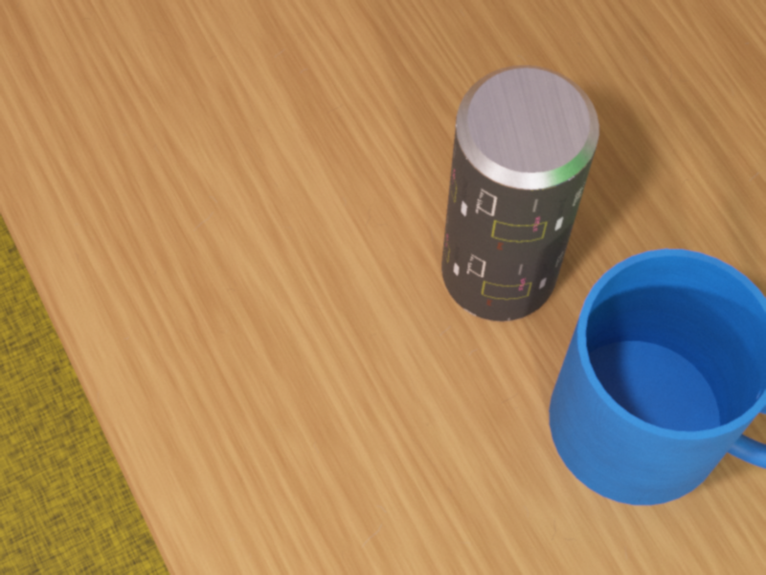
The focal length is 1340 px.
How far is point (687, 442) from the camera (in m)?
0.490
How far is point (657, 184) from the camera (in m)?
0.635
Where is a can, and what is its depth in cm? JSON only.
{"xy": [515, 189], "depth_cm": 48.8}
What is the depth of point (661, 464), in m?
0.516
